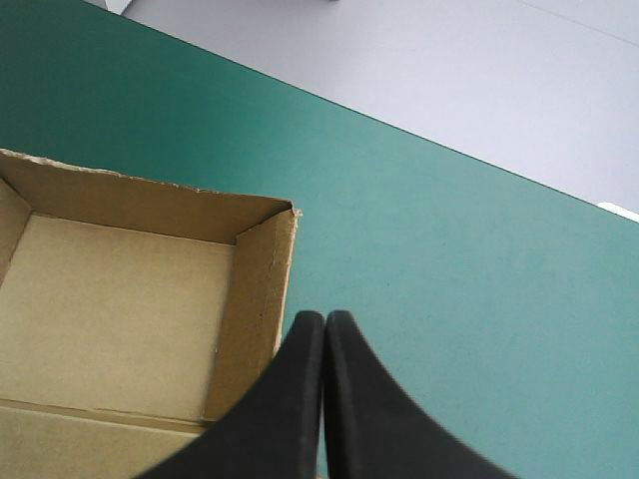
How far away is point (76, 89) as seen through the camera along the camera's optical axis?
0.595 meters

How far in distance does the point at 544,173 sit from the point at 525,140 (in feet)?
0.404

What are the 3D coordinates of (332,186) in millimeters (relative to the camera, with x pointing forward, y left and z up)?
(586, -17, 36)

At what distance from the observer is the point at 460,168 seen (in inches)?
24.81

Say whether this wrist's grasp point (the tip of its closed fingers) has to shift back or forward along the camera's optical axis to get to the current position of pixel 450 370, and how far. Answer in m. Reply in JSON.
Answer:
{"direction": "forward", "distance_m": 0.380}

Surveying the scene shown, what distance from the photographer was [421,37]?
66.17 inches

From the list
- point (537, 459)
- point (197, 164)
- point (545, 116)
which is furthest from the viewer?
point (545, 116)

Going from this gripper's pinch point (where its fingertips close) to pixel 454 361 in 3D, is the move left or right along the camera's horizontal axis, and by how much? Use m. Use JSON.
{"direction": "right", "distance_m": 0.138}

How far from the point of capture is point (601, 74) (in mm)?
1743

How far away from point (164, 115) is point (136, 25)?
0.501 feet

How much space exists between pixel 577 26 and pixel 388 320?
1.795 metres

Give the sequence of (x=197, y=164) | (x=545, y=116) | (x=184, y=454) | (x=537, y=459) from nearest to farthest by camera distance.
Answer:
(x=184, y=454)
(x=537, y=459)
(x=197, y=164)
(x=545, y=116)

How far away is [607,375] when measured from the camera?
0.526 meters

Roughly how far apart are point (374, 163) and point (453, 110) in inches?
40.74

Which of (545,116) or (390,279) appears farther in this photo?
(545,116)

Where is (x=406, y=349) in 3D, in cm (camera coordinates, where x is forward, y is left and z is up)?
(50.5, -9.0, -13.7)

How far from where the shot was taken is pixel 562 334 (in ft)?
1.773

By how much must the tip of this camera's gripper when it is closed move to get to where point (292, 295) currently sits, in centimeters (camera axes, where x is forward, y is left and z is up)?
(39.2, 2.9, -5.1)

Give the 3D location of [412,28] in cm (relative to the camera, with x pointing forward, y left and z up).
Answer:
(169.6, -32.3, 64.3)

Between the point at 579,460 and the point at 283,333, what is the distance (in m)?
0.310

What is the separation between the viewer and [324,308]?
1.682 feet

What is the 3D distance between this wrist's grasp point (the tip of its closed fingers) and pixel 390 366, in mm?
397

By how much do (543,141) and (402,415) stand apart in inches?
64.84

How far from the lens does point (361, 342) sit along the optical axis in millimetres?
101

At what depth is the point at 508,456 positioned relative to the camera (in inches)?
18.54

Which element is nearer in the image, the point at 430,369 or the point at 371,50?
the point at 430,369

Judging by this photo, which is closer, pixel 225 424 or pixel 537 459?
pixel 225 424
